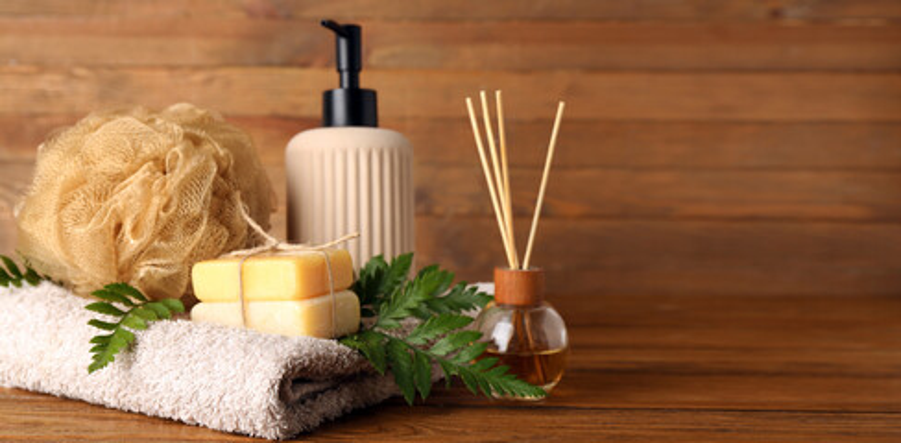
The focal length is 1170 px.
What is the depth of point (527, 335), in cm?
68.0
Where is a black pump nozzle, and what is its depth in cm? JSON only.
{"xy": [349, 85], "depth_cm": 82.6}
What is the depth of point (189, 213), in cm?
74.3
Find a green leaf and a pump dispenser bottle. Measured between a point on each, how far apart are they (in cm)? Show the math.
Green leaf: at (429, 333), depth: about 67.4 cm
Pump dispenser bottle: at (351, 168), depth: about 80.7 cm
Difference in the image plane: about 11.5 cm
Depth difference = 80.7 - 67.4 = 13.3 cm
Total distance = sqrt(difference in the image plane^2 + depth difference^2) = sqrt(11.5^2 + 13.3^2) = 17.6 cm
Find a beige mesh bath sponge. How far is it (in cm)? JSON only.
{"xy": [141, 198], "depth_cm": 73.7}
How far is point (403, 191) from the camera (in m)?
0.828
